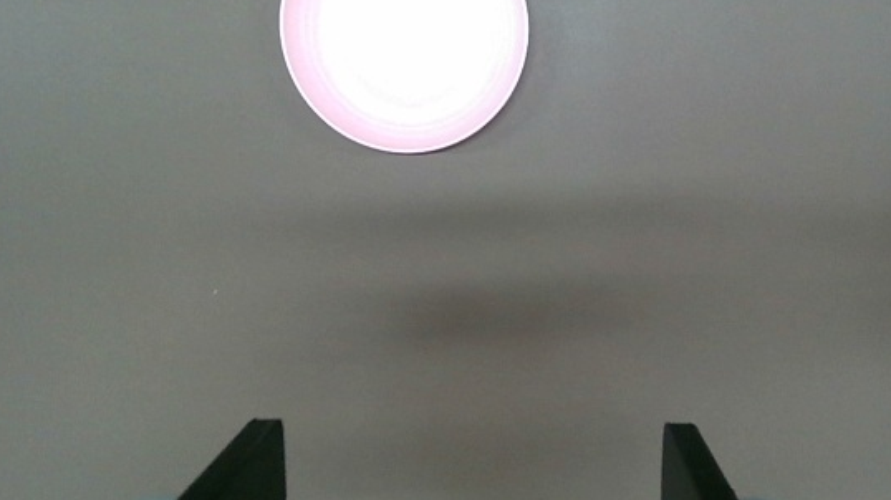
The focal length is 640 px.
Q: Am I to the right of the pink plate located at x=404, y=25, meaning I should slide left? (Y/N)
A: Y
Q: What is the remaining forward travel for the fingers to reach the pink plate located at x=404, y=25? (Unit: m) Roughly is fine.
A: 0.38
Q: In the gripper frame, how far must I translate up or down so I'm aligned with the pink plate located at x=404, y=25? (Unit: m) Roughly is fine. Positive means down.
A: -0.17
